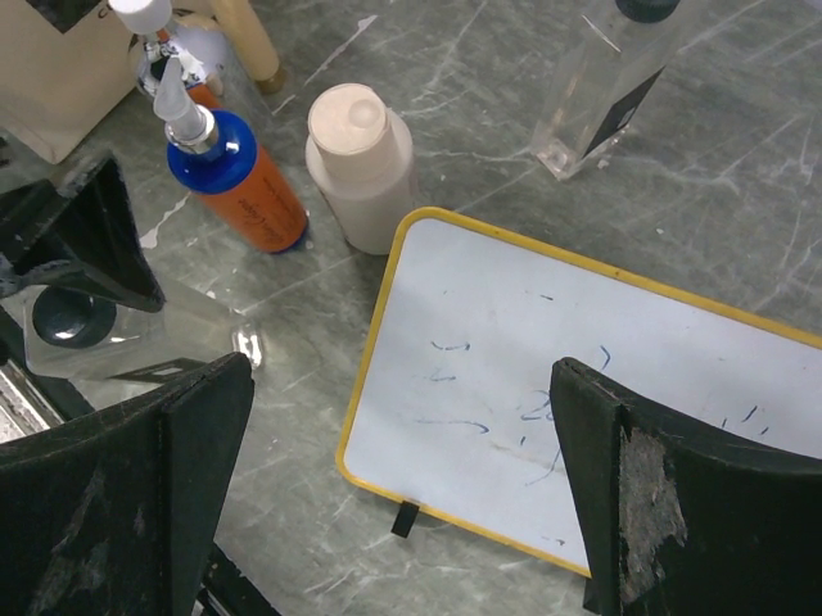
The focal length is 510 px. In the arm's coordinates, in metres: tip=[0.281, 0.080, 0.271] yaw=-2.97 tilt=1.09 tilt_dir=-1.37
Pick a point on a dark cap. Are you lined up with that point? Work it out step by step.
Dark cap: pixel (69, 320)
Where the gripper would land if lowered straight down: (431, 389)
Error right in the image ≈ -0.175 m
Error up in the image ≈ 0.028 m
Image right, in the arm's axes = (cos(yaw), sin(yaw)) = (cos(-2.97), sin(-2.97)) = (-0.985, -0.171)
Image up, in the arm's axes = (-sin(yaw), cos(yaw)) = (0.171, -0.985)
Move = error right × image right + error up × image up = -0.175 × (-0.985, -0.171) + 0.028 × (0.171, -0.985) = (0.177, 0.002) m
Goal = tip + move = (0.281, 0.080) + (0.177, 0.002) = (0.458, 0.082) m
Length of the move = √(0.177² + 0.002²) = 0.177 m
Lined up (within 0.02 m)? 0.177 ≥ 0.02, so no
